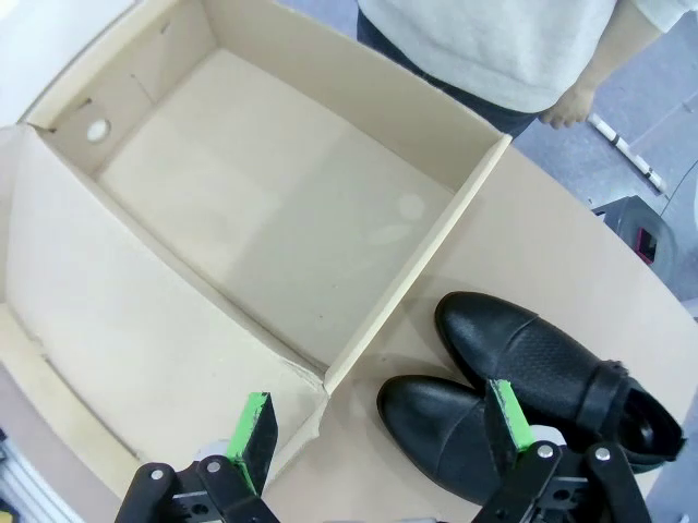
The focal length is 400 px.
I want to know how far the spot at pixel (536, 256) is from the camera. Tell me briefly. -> 14.2 in.
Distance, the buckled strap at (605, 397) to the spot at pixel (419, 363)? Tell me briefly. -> roughly 6.4 in
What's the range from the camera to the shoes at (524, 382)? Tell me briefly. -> Roughly 11.0 in.
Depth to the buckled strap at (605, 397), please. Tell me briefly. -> Close to 9.6 in.
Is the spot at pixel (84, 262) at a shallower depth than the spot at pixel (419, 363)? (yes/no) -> yes
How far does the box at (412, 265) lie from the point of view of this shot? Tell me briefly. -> 9.2 in from the camera.
